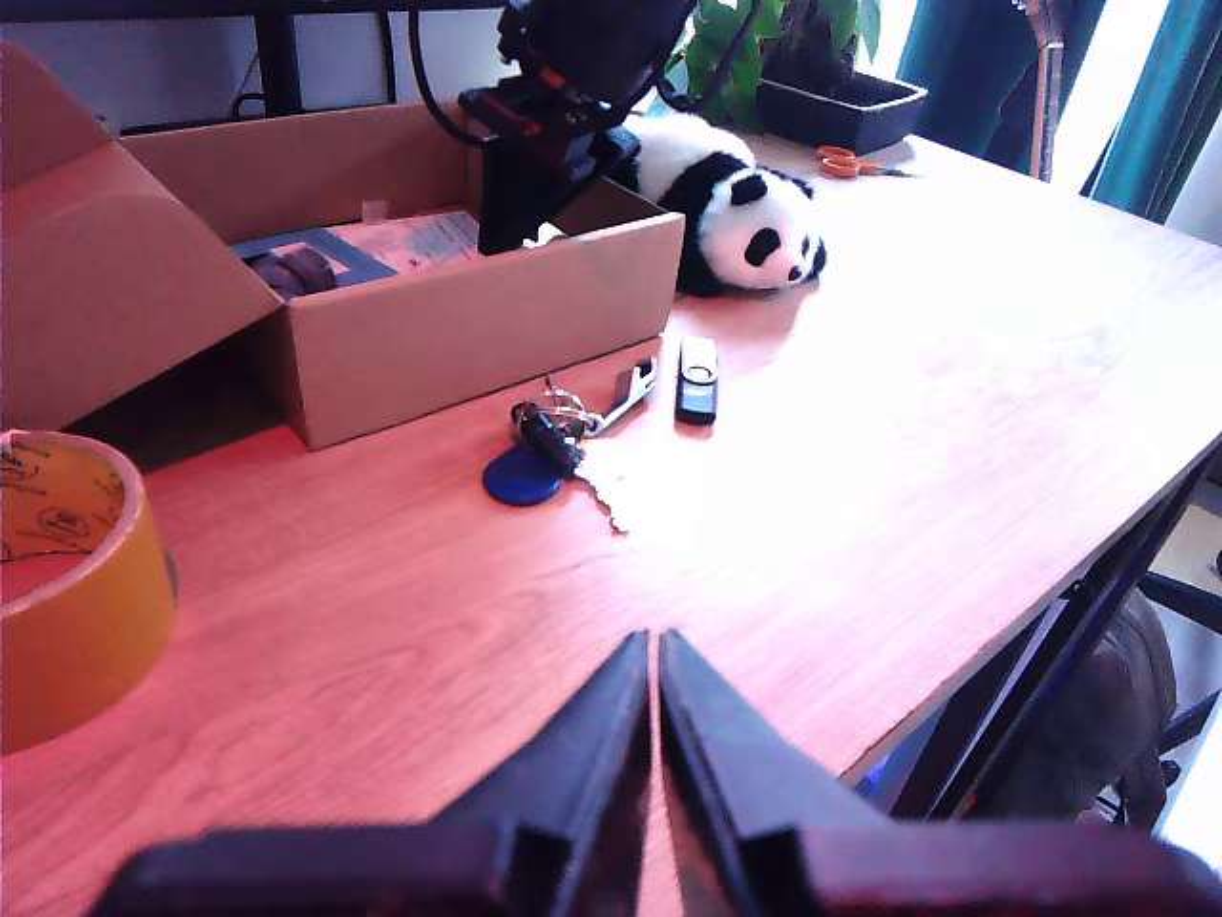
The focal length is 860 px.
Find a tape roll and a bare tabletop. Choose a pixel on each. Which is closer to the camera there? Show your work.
Tape roll: pixel (67, 575), depth ≈ 22.9 cm
Bare tabletop: pixel (917, 440), depth ≈ 42.0 cm
Comparison: 22.9 < 42.0
Closer to the camera: tape roll
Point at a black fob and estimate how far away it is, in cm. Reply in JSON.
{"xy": [697, 379], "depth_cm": 42.7}
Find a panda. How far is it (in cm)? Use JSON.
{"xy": [736, 213], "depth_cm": 49.8}
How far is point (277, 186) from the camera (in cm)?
49.6
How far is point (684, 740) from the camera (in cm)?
9.9
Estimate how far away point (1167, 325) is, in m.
0.56
